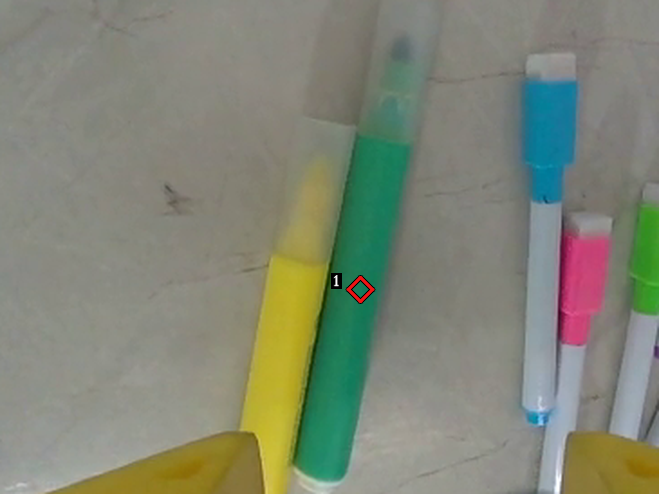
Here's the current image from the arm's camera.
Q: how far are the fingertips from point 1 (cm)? 9.1 centimeters
